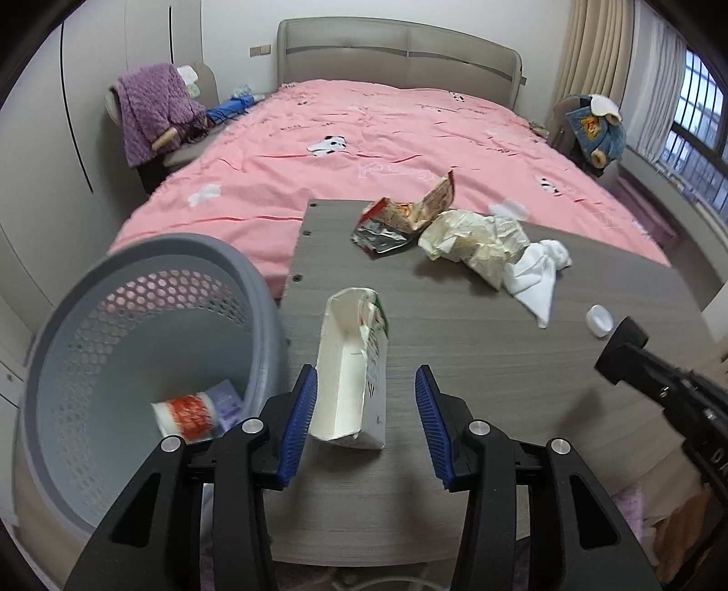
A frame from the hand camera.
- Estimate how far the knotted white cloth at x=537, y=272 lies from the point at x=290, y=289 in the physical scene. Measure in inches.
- ~8.8 inches.
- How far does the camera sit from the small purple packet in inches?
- ~13.2 inches.
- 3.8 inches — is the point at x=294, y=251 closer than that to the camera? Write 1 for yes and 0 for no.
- 0
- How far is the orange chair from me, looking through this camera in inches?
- Not in this picture.
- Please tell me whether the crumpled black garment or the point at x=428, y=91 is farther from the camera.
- No crumpled black garment in this image.
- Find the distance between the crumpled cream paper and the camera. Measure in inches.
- ~8.3 inches.
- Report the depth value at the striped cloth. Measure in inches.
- Not visible.
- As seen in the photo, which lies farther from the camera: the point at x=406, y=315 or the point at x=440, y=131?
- The point at x=440, y=131.
